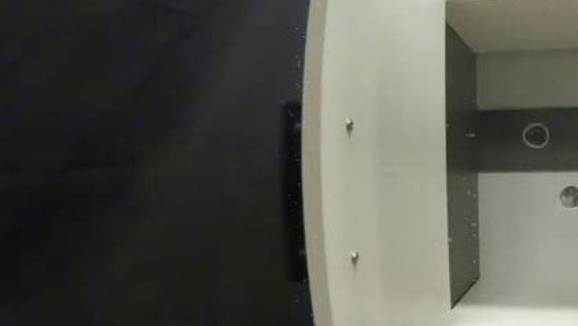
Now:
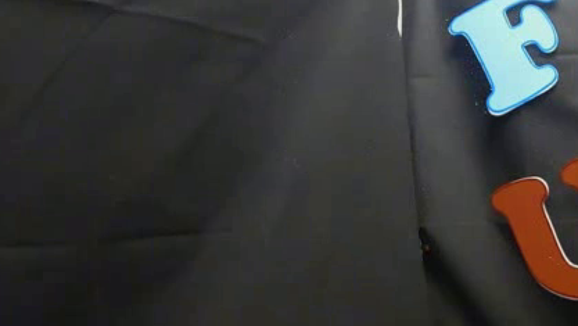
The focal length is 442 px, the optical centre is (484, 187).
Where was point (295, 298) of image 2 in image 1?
[208, 221]
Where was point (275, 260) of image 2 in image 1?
[194, 188]
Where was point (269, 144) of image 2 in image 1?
[195, 96]
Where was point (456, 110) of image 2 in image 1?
hidden
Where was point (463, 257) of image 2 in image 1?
hidden
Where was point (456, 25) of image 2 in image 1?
hidden
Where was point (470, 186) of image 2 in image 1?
hidden
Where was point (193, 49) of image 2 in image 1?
[142, 20]
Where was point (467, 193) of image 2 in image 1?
hidden
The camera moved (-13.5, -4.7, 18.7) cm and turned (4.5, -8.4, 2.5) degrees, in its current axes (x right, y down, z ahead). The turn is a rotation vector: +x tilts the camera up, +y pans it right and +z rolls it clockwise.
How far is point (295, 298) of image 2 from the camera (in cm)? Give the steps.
In image 1: (208, 221)
Lens distortion: too large to triangulate
Estimated depth ≈ 70.3 cm
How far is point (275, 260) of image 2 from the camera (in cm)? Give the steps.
In image 1: (194, 188)
Lens distortion: too large to triangulate
Estimated depth ≈ 67.9 cm
